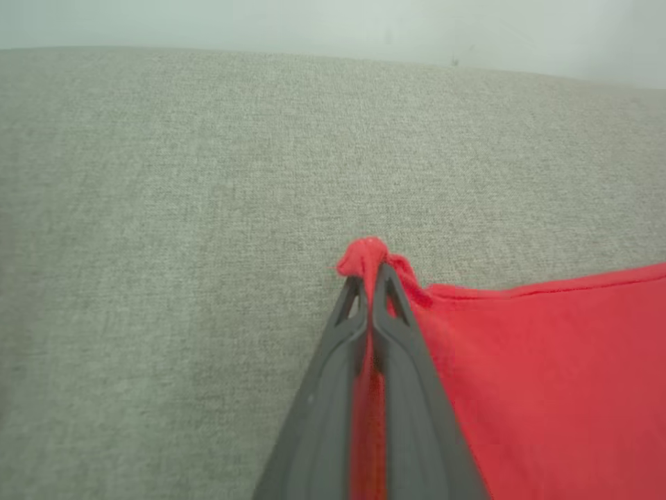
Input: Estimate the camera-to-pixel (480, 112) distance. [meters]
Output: 0.188 m.
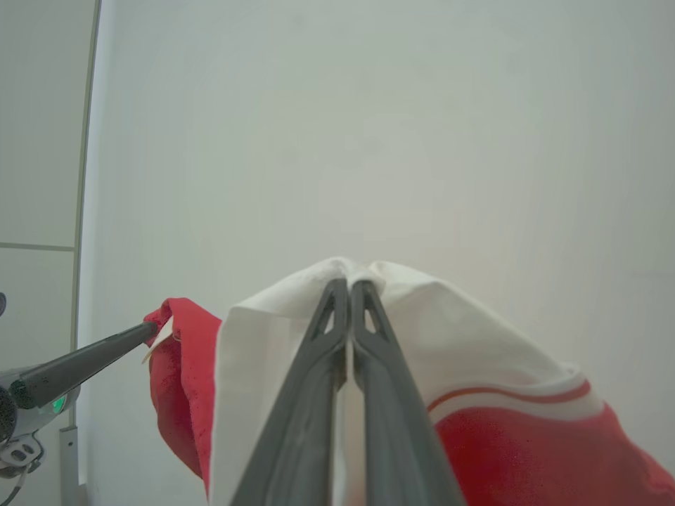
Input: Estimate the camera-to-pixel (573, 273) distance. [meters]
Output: 0.331 m.
